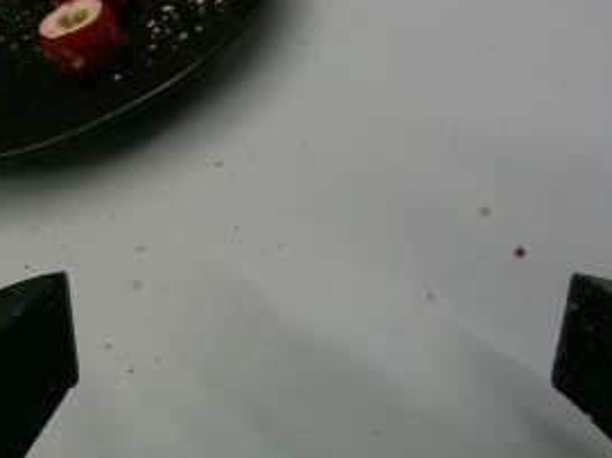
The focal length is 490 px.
To fit around the cored red fruit at x=80, y=30, the fingers should spread 30 millimeters.
The range from the camera to the cored red fruit at x=80, y=30 is 178 millimeters.
